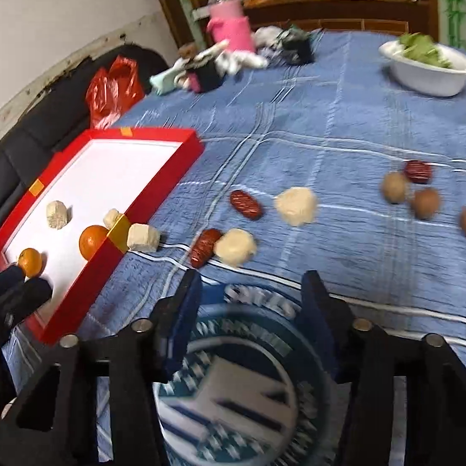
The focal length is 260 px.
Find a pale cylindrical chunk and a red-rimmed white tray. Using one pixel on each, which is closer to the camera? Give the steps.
Pale cylindrical chunk: at (295, 205), depth ≈ 18.0 cm
Red-rimmed white tray: at (125, 167), depth ≈ 29.9 cm
Compare the depths: 18.0 < 29.9
Closer: pale cylindrical chunk
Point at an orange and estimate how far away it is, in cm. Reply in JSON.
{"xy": [92, 238], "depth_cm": 18.8}
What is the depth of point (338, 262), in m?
0.160
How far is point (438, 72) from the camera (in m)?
0.224
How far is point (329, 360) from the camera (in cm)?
7.0
